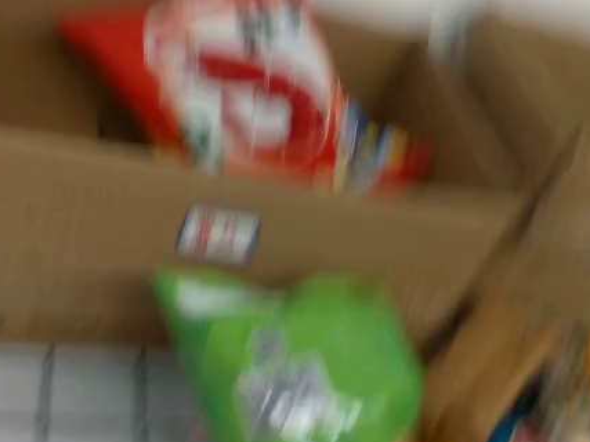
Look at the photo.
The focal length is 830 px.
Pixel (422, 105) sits 56.9 cm from the camera.
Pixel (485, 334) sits 52.5 cm from the camera.
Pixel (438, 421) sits 47.0 cm from the camera.
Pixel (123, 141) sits 58.6 cm from the camera.
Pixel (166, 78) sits 51.1 cm from the camera.
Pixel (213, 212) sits 40.4 cm from the camera.
